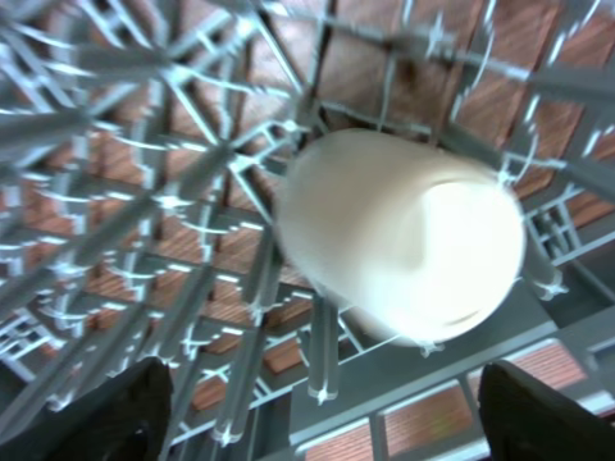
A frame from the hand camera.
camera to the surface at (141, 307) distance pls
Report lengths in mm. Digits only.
261
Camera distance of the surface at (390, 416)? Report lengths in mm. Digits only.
222
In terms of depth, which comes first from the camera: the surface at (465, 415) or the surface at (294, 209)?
surface at (294, 209)
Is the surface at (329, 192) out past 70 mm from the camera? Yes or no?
yes
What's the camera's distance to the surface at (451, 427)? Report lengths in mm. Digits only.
198
